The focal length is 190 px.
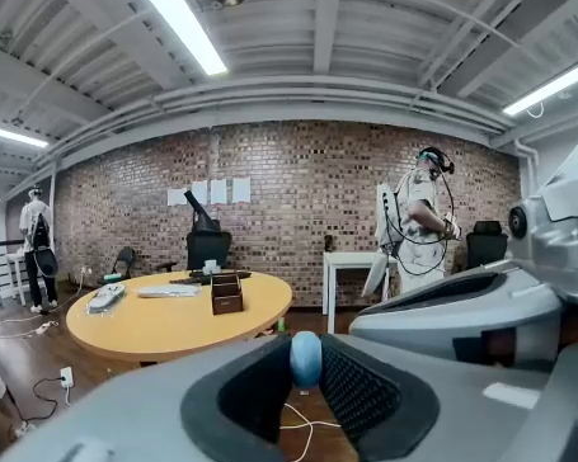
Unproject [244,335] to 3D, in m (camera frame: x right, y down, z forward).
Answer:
(-0.127, 0.289, 0.484)

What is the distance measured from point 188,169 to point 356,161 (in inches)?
85.83

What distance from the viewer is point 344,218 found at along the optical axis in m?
2.250

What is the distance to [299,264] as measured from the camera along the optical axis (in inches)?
90.05

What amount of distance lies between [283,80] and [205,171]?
4.752ft

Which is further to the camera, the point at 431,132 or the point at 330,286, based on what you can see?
the point at 431,132

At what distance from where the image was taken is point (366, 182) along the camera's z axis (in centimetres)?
223.5

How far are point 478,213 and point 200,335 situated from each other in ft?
11.591

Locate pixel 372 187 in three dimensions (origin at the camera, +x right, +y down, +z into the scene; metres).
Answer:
(1.031, -0.556, 2.229)

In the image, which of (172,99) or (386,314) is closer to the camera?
(386,314)

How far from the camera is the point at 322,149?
227.7 cm

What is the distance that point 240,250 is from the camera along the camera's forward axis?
234.4 cm

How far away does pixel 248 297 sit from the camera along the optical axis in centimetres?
77.3

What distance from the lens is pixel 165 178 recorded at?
242.7 centimetres

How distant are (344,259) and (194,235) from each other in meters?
1.579

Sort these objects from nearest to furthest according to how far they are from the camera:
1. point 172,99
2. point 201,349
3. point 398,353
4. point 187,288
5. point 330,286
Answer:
point 398,353, point 201,349, point 187,288, point 330,286, point 172,99

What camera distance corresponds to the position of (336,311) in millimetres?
2245

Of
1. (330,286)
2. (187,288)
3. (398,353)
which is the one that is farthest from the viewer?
(330,286)

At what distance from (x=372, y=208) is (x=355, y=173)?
493mm

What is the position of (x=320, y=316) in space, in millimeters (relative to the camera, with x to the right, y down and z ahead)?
(374, 1033, 2148)

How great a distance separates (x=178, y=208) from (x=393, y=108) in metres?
3.202

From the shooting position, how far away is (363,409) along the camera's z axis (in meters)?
0.058

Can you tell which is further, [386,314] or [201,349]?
[201,349]
